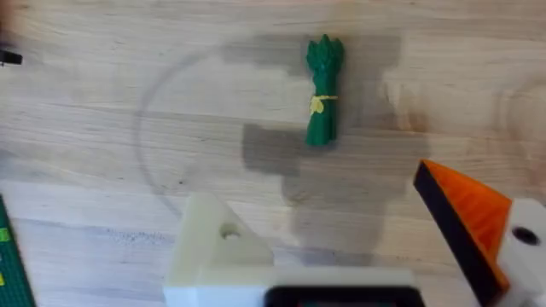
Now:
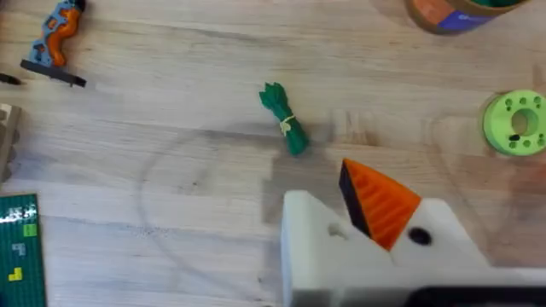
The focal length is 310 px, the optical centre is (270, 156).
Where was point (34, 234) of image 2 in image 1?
[7, 238]
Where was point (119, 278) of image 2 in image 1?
[107, 285]
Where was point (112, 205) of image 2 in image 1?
[87, 208]
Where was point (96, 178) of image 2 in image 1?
[64, 176]
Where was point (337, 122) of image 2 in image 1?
[368, 99]
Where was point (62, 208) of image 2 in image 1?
[32, 210]
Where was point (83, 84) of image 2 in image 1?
[19, 61]
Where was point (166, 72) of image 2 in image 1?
[129, 35]
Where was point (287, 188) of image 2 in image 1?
[299, 187]
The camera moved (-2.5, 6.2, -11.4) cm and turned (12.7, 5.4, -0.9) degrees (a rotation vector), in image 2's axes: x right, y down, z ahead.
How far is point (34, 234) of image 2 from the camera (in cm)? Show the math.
Match in image 1: (7, 238)
Lens distortion: small
Corrected for the turn = (7, 238) rotated by (-12.7, -5.4, 0.9) degrees = (-79, 325)
Parallax in x = -79 - 34 = -113 px
Pixels from centre = -79 - 270 = -349 px
Depth = (focal length * move right - pixels from centre * move ahead) / parallax = (310 * (-2.5) - (-349) * (-11.4)) / (-113) = (-775 - 3978.6) / (-113) = -4753.6 / (-113) = 42.1 cm
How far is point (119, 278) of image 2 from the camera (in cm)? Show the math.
Match in image 1: (107, 285)
Lens distortion: small
Corrected for the turn = (107, 285) rotated by (-12.7, -5.4, 0.9) degrees = (39, 384)
Parallax in y = 384 - 278 = 106 px
Pixels from centre = 384 - 156 = 228 px
Depth = (focal length * move down - pixels from centre * move ahead) / parallax = (310 * 6.2 - 228 * (-11.4)) / 106 = (1922 - (-2599.2)) / 106 = 4521.2 / 106 = 42.7 cm
